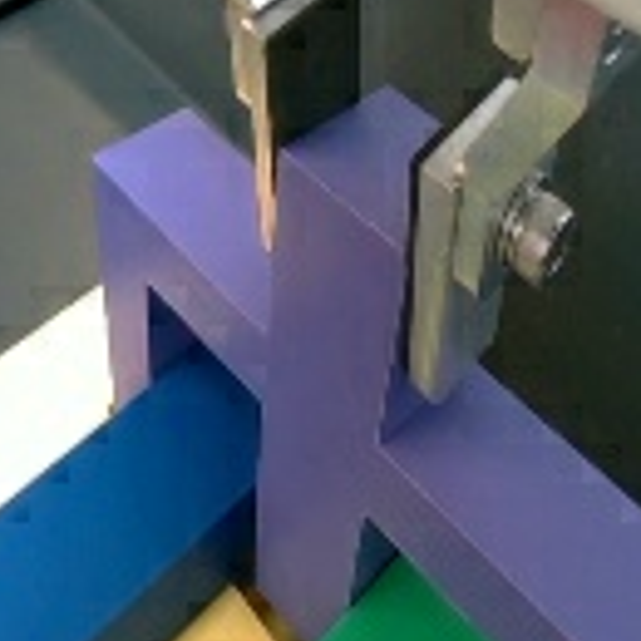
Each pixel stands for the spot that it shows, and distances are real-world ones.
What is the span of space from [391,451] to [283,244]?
0.121ft

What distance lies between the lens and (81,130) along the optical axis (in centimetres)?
40.1

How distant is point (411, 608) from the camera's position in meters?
0.176

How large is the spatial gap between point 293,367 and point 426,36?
16.7cm

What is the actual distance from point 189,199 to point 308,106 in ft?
0.180

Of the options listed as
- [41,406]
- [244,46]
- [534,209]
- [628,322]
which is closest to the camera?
[534,209]

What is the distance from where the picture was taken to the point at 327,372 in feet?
0.508

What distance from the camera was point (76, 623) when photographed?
0.172 m

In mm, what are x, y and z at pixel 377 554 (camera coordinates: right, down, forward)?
(13, 41, 176)

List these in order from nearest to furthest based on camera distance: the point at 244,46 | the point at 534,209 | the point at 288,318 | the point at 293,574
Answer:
the point at 534,209 < the point at 244,46 < the point at 288,318 < the point at 293,574

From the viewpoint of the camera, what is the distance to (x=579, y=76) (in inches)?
4.11

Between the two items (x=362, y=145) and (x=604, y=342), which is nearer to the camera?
(x=362, y=145)

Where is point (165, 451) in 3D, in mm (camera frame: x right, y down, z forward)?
(-40, 25, 198)

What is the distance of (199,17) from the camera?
39.5 centimetres

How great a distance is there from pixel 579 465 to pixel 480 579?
0.028m

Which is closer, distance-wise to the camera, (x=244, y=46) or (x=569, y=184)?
(x=244, y=46)

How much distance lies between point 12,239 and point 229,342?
0.714 ft

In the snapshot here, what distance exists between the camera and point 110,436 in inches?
7.84

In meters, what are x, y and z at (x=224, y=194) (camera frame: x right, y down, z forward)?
(-0.023, -0.023, 0.193)

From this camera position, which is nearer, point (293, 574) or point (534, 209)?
point (534, 209)

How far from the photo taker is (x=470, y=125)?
0.397 feet

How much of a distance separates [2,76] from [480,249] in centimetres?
37.4

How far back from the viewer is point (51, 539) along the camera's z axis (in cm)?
18.3
